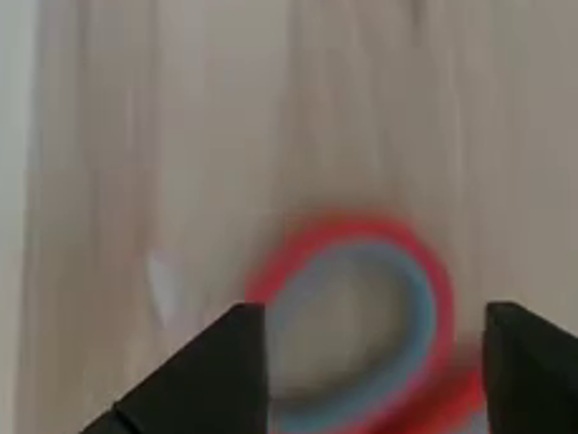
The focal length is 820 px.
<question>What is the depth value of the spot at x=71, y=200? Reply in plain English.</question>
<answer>15.3 centimeters from the camera.</answer>
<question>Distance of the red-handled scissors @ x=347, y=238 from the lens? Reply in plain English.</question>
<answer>Close to 16.1 centimeters.</answer>
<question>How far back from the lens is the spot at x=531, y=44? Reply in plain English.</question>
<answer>Somewhere near 16.3 centimeters.</answer>
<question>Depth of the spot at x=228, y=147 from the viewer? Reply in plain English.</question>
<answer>15.7 centimeters.</answer>
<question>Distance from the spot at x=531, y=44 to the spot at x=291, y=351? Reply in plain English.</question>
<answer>~7.8 centimeters</answer>
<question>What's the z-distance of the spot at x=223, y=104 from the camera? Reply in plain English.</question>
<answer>Depth: 15.6 centimeters.</answer>
